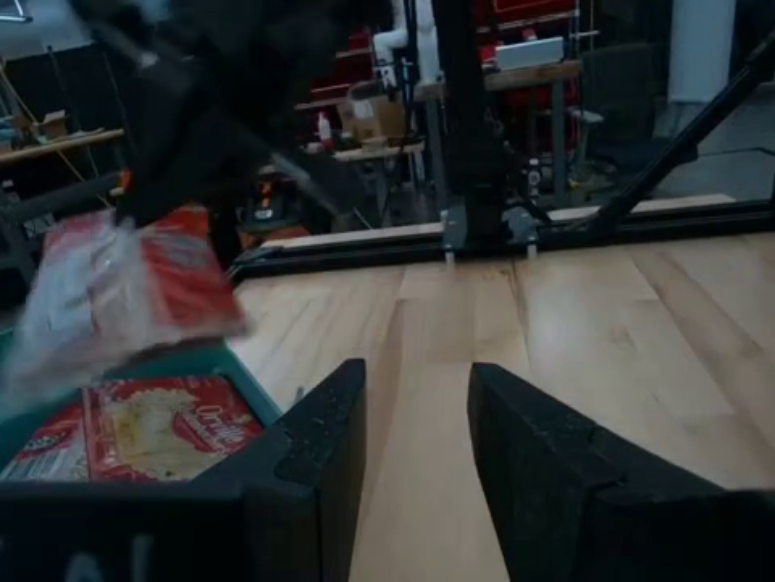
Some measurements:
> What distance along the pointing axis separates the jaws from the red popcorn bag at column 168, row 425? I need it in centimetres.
Approx. 15.0cm.
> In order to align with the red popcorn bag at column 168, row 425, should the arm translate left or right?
It's left for the red popcorn bag at column 168, row 425.
